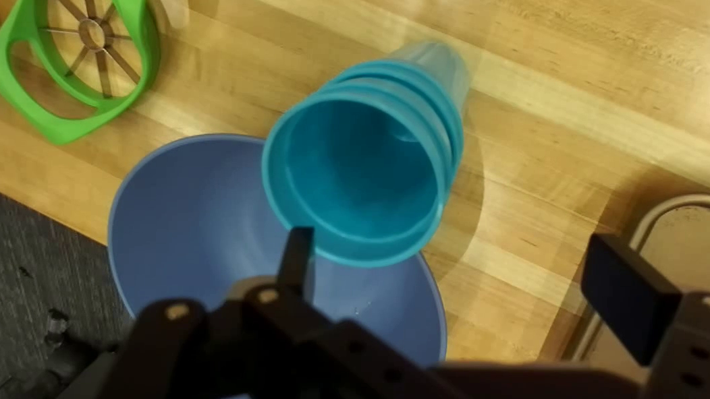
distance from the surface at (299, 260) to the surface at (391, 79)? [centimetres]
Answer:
10.6cm
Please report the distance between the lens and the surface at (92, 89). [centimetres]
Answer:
43.8cm
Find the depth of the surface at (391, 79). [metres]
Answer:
0.209m
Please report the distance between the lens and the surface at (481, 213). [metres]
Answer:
0.375m
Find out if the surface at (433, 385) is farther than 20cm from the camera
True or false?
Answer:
False
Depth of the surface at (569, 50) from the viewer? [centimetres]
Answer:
30.5cm
